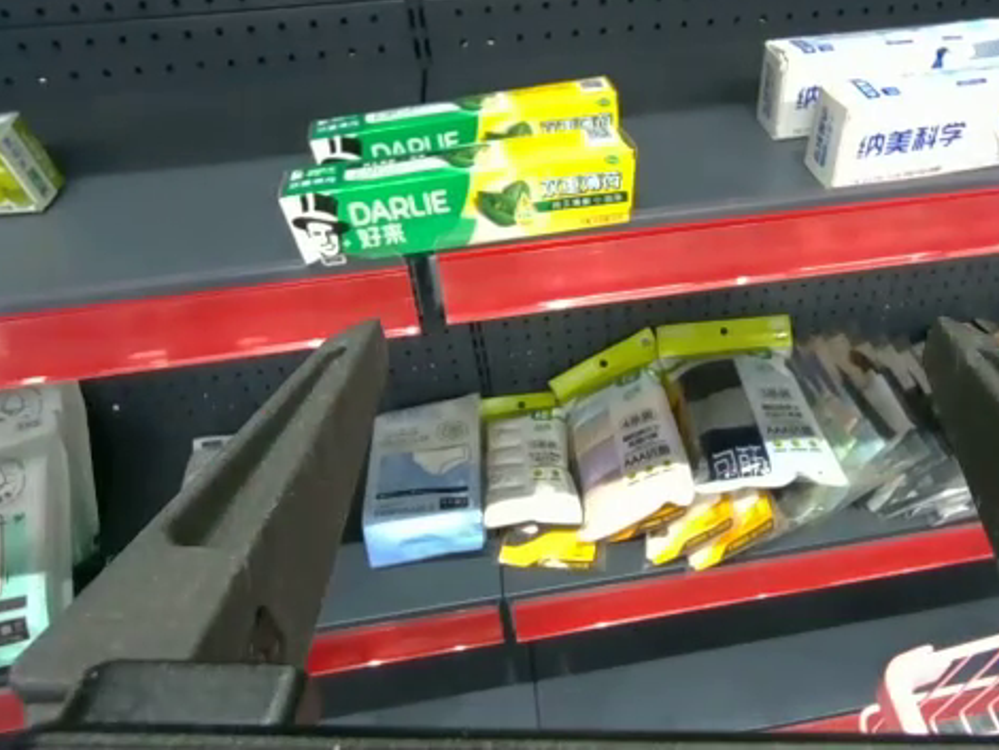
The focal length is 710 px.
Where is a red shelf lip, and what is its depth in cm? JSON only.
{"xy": [566, 273], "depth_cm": 39.7}
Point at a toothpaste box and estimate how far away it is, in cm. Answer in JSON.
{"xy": [906, 126], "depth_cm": 40.5}
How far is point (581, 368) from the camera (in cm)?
82.4
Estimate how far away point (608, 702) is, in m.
0.988
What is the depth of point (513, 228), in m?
0.386
